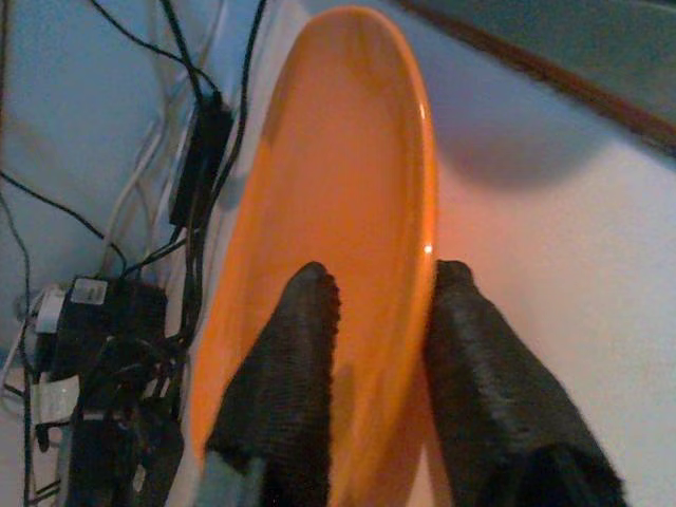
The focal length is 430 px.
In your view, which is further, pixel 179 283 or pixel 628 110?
pixel 179 283

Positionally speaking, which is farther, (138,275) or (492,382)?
(138,275)

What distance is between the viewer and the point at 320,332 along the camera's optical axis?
0.243 ft

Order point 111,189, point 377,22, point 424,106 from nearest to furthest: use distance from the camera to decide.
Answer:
point 424,106 < point 377,22 < point 111,189

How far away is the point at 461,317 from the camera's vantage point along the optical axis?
0.076m

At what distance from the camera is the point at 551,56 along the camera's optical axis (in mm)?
107

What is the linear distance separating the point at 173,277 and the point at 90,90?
0.219m

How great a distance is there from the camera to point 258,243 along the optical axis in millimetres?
272

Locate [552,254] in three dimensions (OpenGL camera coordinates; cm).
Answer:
(4.8, 0.0, -9.5)

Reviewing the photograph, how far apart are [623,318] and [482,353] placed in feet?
0.111

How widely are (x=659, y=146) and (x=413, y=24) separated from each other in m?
0.108

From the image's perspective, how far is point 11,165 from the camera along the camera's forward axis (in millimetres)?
421

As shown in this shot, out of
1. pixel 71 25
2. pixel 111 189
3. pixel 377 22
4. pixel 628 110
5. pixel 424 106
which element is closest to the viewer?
pixel 628 110

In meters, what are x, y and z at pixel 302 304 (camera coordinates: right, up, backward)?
(-0.007, -0.009, -0.079)

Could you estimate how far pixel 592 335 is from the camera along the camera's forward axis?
8.4 centimetres

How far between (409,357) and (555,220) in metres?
0.048

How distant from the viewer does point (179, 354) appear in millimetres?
371

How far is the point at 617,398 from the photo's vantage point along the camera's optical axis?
0.257 feet

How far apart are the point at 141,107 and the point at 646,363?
0.452 metres

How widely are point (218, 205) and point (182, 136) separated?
111 millimetres

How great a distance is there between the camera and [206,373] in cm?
27.3

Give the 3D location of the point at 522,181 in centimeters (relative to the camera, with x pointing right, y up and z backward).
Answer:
(4.5, 1.8, -10.6)

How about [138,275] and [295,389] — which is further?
[138,275]
